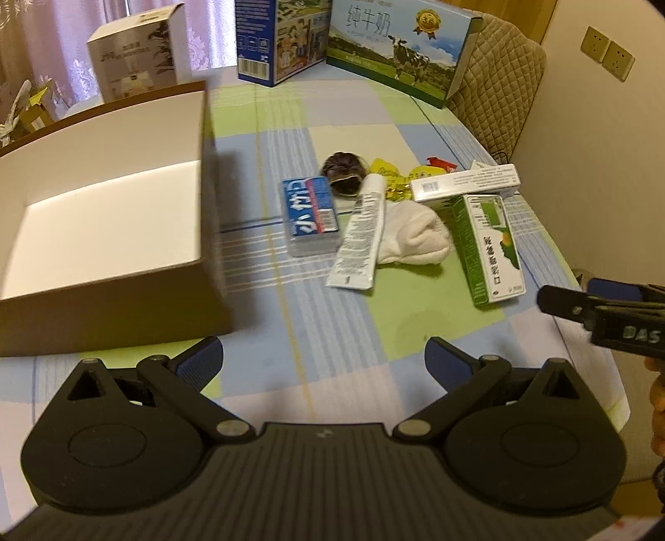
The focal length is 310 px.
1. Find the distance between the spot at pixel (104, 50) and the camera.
27.7 centimeters
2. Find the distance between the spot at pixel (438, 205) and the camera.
32.8 centimeters
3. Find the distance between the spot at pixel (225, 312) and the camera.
23.2 centimeters
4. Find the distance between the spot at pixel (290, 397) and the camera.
23.6 centimeters
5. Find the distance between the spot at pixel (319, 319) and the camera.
27.8 centimeters
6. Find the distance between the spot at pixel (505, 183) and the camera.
28.5 centimeters
